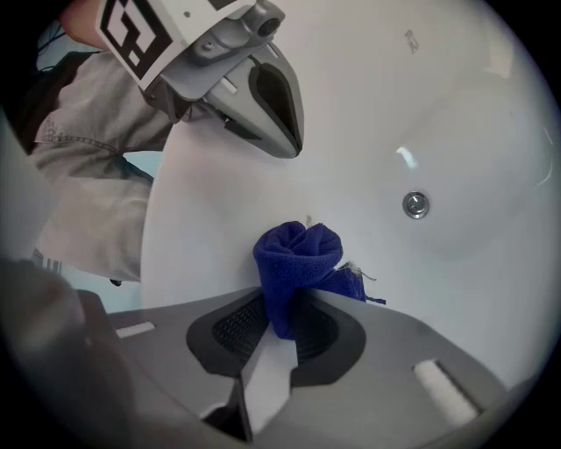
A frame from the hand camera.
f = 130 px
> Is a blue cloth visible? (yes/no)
Yes
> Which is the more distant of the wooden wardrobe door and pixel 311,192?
Not found
